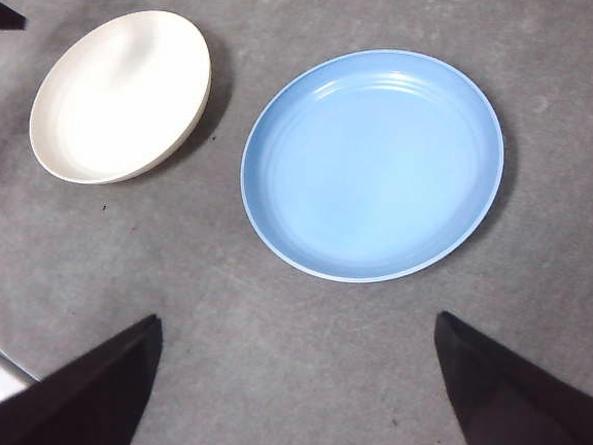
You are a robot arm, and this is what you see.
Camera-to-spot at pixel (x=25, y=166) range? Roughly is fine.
49 cm
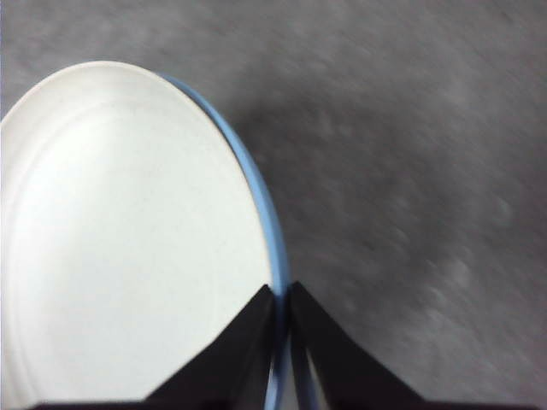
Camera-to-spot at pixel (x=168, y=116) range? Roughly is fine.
15 cm
